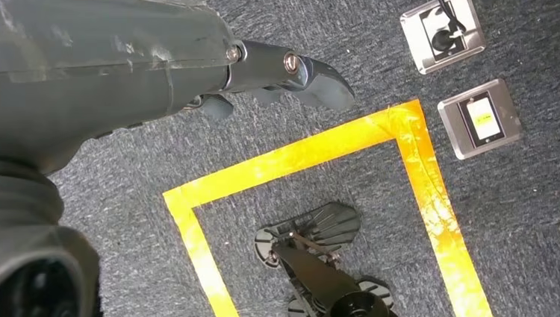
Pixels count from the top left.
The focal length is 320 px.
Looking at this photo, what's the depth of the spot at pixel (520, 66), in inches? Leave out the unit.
9.7
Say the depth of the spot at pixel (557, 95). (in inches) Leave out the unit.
9.7
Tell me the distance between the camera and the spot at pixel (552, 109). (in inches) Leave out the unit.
9.7
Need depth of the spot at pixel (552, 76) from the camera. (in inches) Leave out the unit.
9.6
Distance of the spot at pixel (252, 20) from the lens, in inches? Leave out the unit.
10.5
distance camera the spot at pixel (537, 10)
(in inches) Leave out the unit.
9.5
